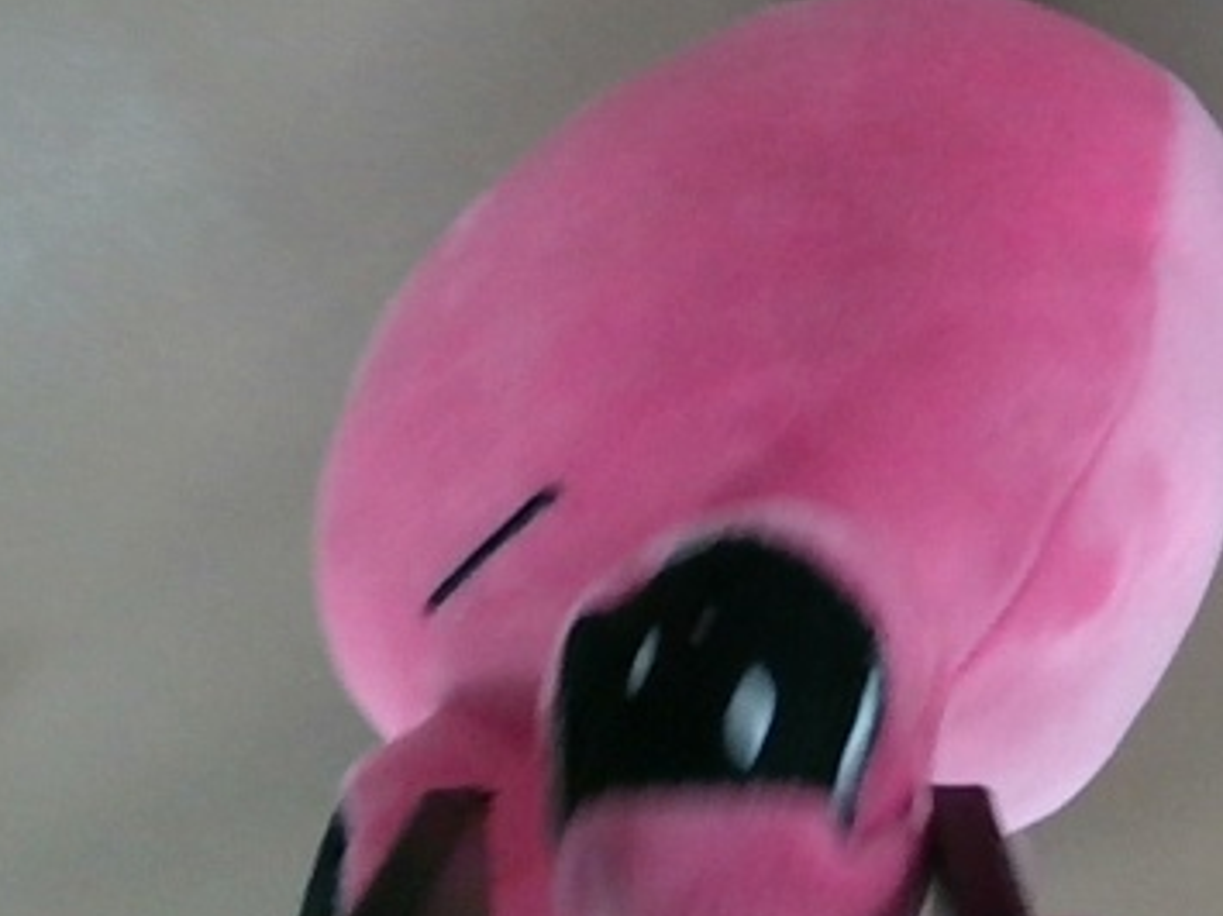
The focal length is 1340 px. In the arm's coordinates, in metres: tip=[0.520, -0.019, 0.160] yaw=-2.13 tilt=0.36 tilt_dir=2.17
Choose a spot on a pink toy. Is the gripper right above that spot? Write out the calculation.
Pink toy: pixel (790, 452)
Going straight down, the gripper lands at: (705, 848)
Error right in the image ~ 0.009 m
Error up in the image ~ 0.047 m
Image right, in the arm's axes = (cos(yaw), sin(yaw)) = (cos(-2.13), sin(-2.13)) = (-0.531, -0.848)
Image up, in the arm's axes = (-sin(yaw), cos(yaw)) = (0.848, -0.531)
Move = error right * image right + error up * image up = 0.009 * (-0.531, -0.848) + 0.047 * (0.848, -0.531) = (0.035, -0.033) m
Goal = tip + move = (0.520, -0.019) + (0.035, -0.033) = (0.555, -0.052) m
Distance to move = sqrt(0.035**2 + (-0.033)**2) = 0.048 m
Lined up (within 0.02 m)? 0.048 >= 0.02, so no
